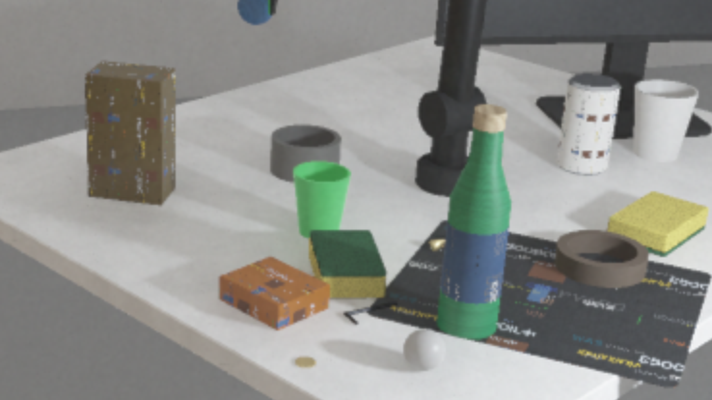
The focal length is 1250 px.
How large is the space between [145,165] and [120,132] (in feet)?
0.16

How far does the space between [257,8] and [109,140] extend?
501 millimetres

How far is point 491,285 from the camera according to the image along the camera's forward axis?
49.09 inches

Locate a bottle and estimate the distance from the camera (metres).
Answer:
(477, 234), 1.221 metres

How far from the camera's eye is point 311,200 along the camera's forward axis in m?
1.43

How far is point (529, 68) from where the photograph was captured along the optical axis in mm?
2139

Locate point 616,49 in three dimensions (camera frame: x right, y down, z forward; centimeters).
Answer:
(37.8, -21.9, 188.3)

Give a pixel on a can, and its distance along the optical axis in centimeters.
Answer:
[587, 124], 166.9 centimeters

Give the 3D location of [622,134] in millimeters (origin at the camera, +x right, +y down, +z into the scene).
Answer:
(377, -93, 1837)

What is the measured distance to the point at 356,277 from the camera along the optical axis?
1.32m

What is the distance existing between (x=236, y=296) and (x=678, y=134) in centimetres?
74.6

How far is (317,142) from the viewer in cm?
168.0

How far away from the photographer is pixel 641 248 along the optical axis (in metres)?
1.44

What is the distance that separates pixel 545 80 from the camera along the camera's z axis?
2084 millimetres

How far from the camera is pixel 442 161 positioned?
160.1cm
